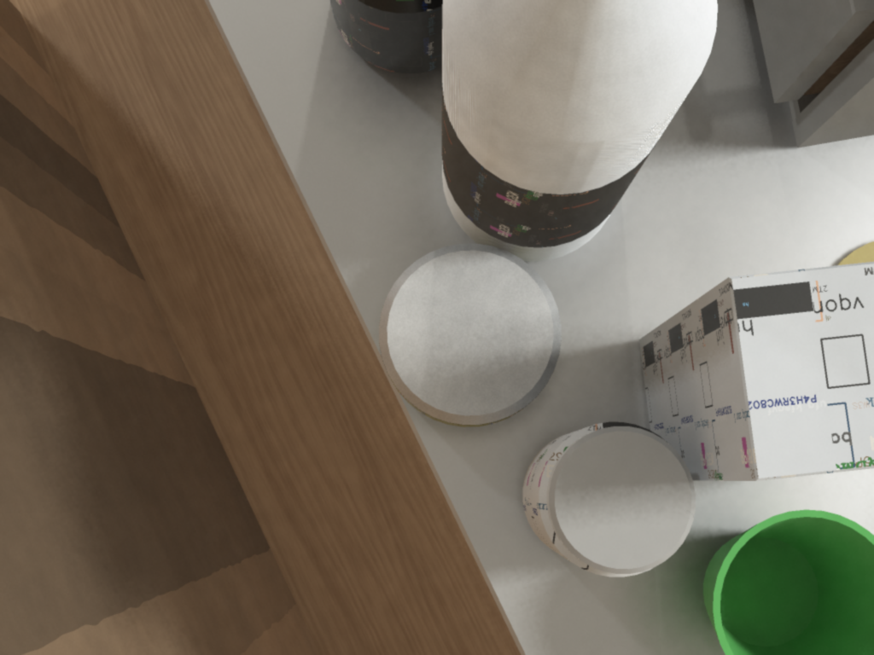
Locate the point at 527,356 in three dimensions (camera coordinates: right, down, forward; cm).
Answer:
(4.2, 1.3, 60.8)

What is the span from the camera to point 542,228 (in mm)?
563

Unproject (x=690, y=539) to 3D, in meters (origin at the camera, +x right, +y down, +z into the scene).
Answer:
(0.121, 0.102, 0.633)

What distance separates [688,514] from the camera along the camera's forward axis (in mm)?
502

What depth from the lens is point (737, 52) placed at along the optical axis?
660mm

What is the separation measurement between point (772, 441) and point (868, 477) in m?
0.23

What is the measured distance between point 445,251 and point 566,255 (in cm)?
6.9

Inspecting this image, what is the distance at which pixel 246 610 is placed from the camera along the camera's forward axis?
1112 millimetres

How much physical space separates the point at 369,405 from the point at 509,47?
1.04m

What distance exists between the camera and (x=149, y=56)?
146.7 centimetres

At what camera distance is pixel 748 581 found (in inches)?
24.66

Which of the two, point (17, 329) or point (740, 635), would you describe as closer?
point (740, 635)

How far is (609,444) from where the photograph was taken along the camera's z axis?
505 mm

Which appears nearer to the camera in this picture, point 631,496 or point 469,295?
point 631,496

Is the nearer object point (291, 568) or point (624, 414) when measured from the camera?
point (624, 414)

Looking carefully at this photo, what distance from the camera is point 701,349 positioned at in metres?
0.50

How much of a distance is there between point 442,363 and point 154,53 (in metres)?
0.97

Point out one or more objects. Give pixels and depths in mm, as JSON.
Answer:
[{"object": "jar", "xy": [610, 498], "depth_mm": 503}, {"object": "box", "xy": [768, 375], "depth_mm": 438}]
